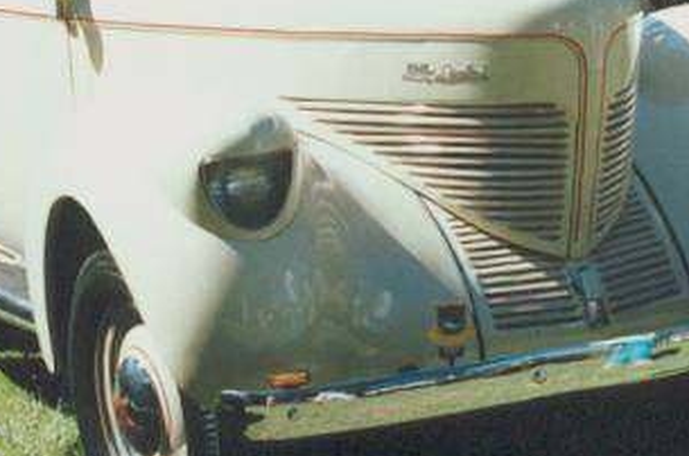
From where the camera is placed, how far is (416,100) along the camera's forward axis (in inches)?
160

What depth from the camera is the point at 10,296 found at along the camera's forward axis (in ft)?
16.3

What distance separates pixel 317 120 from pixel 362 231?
325mm

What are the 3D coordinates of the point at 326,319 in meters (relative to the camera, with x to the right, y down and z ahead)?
(-0.04, 0.19, 3.84)

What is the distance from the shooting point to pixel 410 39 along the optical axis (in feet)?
13.3

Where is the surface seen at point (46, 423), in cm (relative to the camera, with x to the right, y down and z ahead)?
(-82, 54, 516)

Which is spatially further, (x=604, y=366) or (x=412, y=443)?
(x=412, y=443)

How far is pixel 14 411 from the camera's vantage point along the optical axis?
208 inches

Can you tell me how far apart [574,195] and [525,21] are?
42 cm

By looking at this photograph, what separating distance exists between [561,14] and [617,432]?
1352mm

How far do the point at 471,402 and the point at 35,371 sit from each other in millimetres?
2279

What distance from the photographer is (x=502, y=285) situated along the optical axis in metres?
4.03

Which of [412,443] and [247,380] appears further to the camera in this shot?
[412,443]

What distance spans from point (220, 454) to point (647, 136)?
1348 mm

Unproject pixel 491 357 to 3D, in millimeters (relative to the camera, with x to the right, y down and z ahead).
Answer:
(305, 269, 3920)

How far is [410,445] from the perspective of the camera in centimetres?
485

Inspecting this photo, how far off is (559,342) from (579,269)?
21 cm

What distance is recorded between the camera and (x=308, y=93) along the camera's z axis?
4138 mm

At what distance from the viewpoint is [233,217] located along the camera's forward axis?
151 inches

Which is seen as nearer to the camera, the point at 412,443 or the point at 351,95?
the point at 351,95

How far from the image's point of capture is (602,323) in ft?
13.5
